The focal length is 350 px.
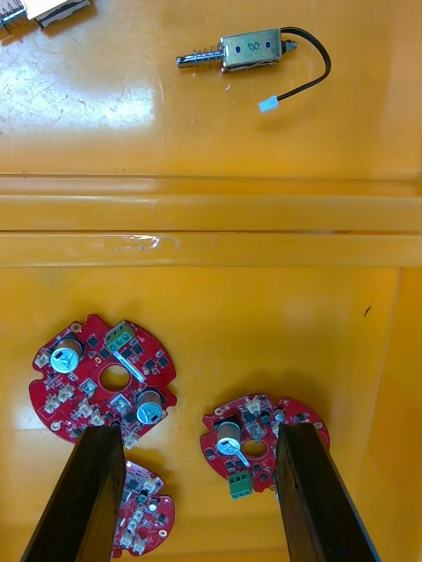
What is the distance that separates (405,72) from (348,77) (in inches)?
1.28

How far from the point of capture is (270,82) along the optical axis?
0.188 meters

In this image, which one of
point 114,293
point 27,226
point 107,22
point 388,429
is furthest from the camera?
point 388,429

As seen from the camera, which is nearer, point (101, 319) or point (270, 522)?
point (101, 319)

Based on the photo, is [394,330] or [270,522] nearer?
[394,330]

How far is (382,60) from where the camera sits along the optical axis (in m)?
0.187

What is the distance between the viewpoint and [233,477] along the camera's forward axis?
258 millimetres

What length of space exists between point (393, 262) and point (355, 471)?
20.6cm

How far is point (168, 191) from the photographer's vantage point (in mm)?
194

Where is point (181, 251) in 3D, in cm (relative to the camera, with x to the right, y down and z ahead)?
(-0.9, -0.9, 14.6)

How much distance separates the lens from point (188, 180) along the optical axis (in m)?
0.198

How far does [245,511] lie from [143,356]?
16.6 cm

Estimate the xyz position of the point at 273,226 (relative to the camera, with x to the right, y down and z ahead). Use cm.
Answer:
(3.0, -2.0, 14.6)

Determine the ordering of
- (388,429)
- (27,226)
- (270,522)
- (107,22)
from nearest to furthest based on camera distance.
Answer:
(27,226), (107,22), (388,429), (270,522)

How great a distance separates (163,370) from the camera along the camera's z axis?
0.231 m

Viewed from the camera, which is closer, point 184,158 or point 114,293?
point 184,158

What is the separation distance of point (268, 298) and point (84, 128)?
0.487 ft

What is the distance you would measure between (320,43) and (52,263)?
0.168 metres

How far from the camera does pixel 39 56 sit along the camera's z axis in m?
0.177

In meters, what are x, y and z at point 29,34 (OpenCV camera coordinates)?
(-0.089, -0.122, 0.174)

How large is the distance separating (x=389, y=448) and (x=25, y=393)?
0.256 metres

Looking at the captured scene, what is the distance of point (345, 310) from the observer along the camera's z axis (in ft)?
0.757

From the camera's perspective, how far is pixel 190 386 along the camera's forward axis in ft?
0.788
